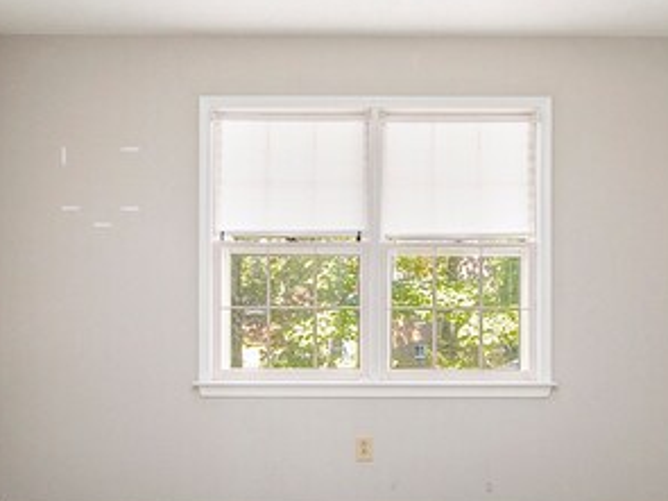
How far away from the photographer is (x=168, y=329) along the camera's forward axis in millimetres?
4037

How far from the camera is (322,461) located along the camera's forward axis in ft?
13.0

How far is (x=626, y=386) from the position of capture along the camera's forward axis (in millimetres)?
3904

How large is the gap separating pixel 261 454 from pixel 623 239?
7.28 ft

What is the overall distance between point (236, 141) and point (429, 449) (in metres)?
1.92

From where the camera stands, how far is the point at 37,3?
3788 mm

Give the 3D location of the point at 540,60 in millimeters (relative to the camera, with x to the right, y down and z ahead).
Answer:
(1086, -988, 4074)

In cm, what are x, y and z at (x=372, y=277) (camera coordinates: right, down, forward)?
(21, 15, 404)

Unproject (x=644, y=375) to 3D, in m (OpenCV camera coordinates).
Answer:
(1.64, 0.66, 3.90)

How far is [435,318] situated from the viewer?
4.07 m

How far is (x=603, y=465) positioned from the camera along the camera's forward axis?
3.87 metres

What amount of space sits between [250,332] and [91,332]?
823 millimetres

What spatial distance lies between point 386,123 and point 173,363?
1691mm

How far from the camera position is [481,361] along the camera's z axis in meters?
4.05

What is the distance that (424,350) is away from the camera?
159 inches

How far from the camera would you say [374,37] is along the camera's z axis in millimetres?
4120

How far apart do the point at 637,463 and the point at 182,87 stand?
10.2 ft

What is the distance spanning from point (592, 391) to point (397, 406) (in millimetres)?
1030
